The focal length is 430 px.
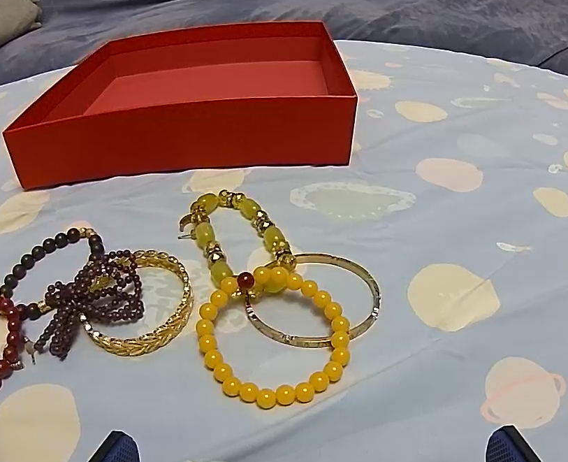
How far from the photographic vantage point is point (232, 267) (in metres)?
0.212

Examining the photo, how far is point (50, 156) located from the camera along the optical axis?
0.267 meters

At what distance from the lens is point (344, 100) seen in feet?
0.828

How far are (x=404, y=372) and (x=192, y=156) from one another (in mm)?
188

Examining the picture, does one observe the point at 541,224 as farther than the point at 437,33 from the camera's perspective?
No

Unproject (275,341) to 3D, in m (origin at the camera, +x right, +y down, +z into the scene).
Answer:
(-0.004, 0.046, 0.177)

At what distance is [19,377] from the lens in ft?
0.535

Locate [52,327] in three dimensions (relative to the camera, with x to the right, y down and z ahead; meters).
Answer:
(-0.110, 0.040, 0.180)

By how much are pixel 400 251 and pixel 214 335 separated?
104 millimetres

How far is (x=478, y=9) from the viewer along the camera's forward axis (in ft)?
3.183

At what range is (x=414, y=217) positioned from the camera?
0.791ft

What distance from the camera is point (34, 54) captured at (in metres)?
0.899

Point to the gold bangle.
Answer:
(144, 311)

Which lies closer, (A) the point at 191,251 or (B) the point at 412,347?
(B) the point at 412,347

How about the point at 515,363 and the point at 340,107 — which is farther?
the point at 340,107

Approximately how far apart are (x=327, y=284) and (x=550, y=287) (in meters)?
0.120

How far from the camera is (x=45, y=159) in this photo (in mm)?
269

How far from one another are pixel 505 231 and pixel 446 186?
0.051 metres

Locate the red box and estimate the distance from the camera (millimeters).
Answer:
(186, 140), 267 millimeters

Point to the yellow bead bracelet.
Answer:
(274,339)
